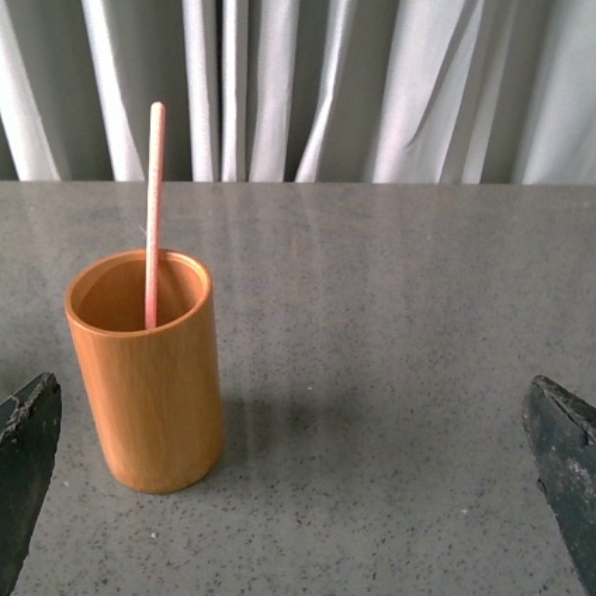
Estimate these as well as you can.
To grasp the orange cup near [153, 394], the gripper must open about 3 inches.
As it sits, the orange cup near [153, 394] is 5 inches tall.
